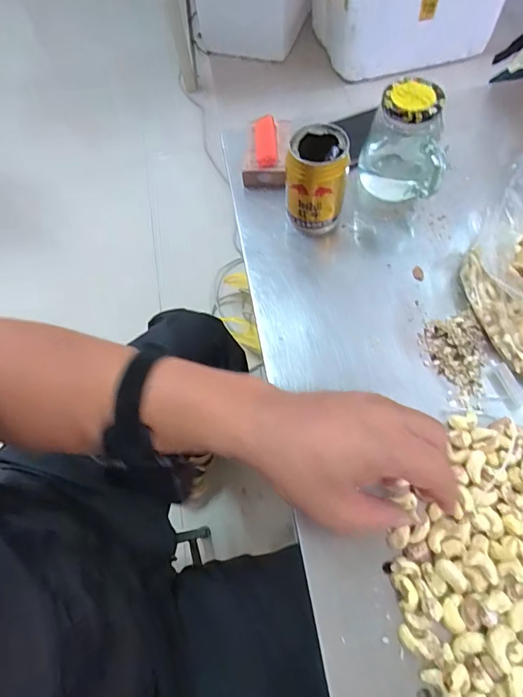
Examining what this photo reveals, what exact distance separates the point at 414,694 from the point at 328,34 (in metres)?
1.761

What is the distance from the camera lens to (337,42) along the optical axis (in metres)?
1.454

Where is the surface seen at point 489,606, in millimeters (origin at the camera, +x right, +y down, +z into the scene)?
(163, 184, 304)

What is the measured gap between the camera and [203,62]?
1762 millimetres

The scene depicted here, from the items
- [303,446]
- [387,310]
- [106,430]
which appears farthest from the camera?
[387,310]

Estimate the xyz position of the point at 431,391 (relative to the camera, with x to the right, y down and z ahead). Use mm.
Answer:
(157, 39, 391)

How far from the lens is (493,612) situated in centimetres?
30.1

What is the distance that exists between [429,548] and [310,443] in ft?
0.505

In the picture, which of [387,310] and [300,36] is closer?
[387,310]

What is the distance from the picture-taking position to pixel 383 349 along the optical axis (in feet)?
1.359

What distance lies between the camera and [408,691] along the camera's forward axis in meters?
0.301

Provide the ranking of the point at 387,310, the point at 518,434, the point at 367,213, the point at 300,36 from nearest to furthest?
the point at 518,434, the point at 387,310, the point at 367,213, the point at 300,36

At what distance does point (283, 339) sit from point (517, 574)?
0.875 ft

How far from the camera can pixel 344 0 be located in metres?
1.357

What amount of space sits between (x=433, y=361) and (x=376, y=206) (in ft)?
0.662

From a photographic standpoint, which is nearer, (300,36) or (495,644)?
(495,644)

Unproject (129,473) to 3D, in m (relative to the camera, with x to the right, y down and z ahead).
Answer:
(-0.108, 0.102, 0.346)

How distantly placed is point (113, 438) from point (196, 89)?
1717mm

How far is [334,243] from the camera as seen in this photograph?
47.9 centimetres

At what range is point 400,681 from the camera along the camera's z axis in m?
0.303

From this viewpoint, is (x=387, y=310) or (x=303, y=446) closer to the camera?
(x=303, y=446)

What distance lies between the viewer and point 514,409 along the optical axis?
0.384 metres

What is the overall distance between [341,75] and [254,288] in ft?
4.775
